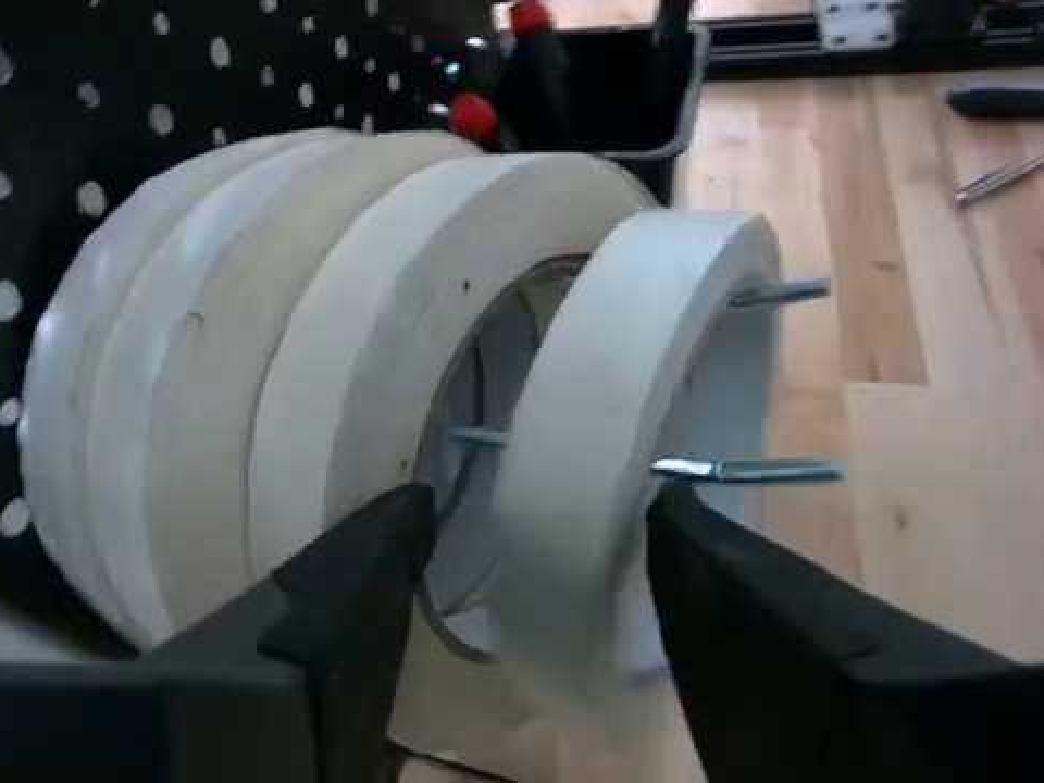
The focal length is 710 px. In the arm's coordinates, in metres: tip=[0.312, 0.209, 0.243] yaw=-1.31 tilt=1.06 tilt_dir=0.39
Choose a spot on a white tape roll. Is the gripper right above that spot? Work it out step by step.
White tape roll: pixel (651, 373)
Going straight down, the gripper lands at: (535, 520)
Gap right in the image ≈ 0.019 m
Gap up in the image ≈ 0.009 m
Image right, in the arm's axes = (cos(yaw), sin(yaw)) = (cos(-1.31), sin(-1.31)) = (0.258, -0.966)
Image up, in the arm's axes = (-sin(yaw), cos(yaw)) = (0.966, 0.258)
Move = gap right * image right + gap up * image up = 0.019 * (0.258, -0.966) + 0.009 * (0.966, 0.258) = (0.014, -0.016) m
Target = tip + move = (0.312, 0.209) + (0.014, -0.016) = (0.326, 0.193) m
Distance to move = sqrt(0.014^2 + (-0.016)^2) = 0.021 m
Lined up (within 0.02 m)? 0.021 >= 0.02, so no
